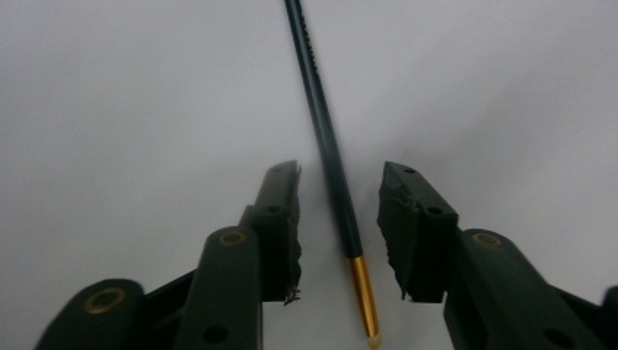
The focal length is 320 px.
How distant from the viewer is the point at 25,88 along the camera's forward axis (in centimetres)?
12.0

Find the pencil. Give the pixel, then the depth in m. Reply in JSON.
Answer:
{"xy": [328, 146], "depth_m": 0.122}

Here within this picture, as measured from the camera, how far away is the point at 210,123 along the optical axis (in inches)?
4.83

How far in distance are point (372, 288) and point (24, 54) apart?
16.3 centimetres

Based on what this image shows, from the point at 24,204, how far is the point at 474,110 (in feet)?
0.60

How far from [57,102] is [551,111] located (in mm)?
193

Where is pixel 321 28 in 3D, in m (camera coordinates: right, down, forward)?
(0.005, -0.055, 0.118)

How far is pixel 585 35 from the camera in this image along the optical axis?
0.395ft

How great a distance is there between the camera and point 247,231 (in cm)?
7.2

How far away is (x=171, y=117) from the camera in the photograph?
12.2 centimetres

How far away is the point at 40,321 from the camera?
0.438 ft

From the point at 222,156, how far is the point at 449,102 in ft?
0.30

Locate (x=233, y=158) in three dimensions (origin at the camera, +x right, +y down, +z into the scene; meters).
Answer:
(-0.029, -0.006, 0.125)

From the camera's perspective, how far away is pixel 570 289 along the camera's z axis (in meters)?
0.14

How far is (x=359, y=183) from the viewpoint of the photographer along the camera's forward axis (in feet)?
0.42
